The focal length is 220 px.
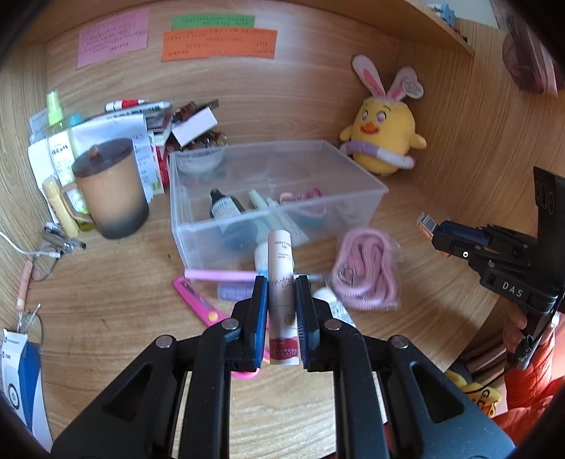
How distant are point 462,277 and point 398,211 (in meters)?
0.169

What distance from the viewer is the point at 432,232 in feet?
0.574

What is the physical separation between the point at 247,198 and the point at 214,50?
28.3 centimetres

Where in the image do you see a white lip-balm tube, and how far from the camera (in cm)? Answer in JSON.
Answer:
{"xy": [281, 282], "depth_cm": 11.9}

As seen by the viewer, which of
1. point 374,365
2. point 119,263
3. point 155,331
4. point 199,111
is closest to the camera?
point 374,365

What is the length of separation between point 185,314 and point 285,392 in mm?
118

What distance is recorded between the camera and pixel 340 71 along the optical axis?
1.229 feet

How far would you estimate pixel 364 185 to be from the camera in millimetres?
295

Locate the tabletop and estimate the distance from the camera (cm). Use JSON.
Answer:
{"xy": [116, 300], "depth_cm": 17.6}

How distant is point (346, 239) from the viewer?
0.252 m

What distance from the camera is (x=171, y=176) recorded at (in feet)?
0.707

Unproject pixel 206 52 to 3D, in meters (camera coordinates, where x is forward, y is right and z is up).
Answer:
(0.270, -0.134, 0.311)

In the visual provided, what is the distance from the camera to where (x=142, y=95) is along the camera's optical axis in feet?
0.903

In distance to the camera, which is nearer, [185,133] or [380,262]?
[380,262]

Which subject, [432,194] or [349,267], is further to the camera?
[432,194]

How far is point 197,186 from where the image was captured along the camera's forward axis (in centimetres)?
32.1

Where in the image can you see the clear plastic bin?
[275, 166]

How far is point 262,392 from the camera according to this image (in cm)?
14.2

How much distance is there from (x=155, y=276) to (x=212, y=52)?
372 mm

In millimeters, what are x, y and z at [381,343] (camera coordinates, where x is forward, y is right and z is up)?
(71, 39, -45)
